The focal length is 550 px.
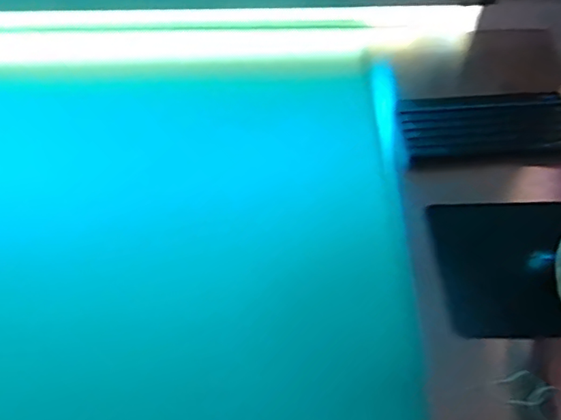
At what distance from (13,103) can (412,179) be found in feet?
2.547

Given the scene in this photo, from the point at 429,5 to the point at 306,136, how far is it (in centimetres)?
32.2

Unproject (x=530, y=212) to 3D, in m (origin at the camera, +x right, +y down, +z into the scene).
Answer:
(0.352, 0.003, 0.806)

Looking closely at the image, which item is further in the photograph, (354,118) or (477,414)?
(354,118)

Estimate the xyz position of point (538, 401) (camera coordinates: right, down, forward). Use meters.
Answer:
(0.287, 0.215, 0.639)

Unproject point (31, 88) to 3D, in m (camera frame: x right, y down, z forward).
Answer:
(-0.501, -0.244, 1.073)

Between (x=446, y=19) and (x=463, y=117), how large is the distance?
0.285 meters

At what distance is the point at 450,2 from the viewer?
39.51 inches

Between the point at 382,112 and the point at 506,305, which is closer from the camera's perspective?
the point at 506,305

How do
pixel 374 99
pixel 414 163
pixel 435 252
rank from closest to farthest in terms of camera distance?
pixel 435 252 → pixel 414 163 → pixel 374 99

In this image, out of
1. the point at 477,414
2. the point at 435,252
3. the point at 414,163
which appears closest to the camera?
the point at 477,414

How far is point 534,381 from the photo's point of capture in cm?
65.7

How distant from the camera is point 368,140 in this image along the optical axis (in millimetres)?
976

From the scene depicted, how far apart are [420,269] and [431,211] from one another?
0.097 m

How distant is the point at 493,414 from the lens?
0.656 m

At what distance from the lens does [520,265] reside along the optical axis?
74.5 centimetres

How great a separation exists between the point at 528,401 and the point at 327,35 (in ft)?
2.598

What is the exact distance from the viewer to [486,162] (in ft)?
2.913

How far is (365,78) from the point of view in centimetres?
98.9

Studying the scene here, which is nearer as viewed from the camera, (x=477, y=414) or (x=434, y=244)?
(x=477, y=414)

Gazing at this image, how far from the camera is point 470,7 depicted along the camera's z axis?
1.024 m

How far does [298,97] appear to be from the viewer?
3.464ft

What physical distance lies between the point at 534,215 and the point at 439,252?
16.0cm
